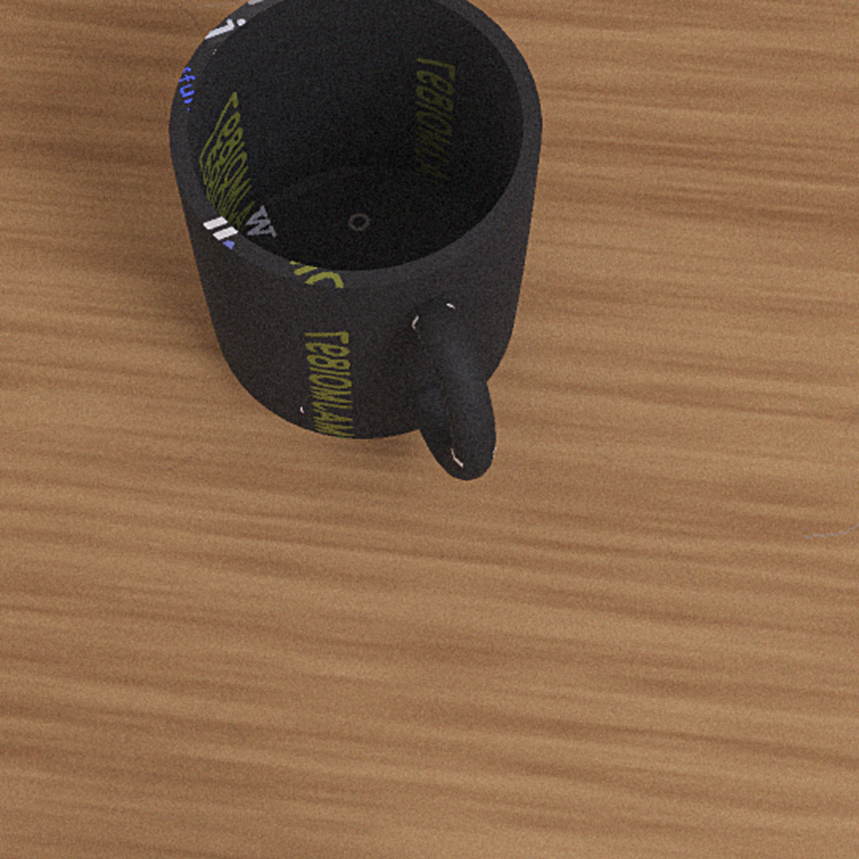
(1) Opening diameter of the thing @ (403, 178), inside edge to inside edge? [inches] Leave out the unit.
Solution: 2.9
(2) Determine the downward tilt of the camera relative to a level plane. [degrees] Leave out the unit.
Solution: 67
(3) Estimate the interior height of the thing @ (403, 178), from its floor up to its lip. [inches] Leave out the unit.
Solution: 3.0
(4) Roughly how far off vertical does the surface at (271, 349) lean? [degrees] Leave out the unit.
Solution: 1
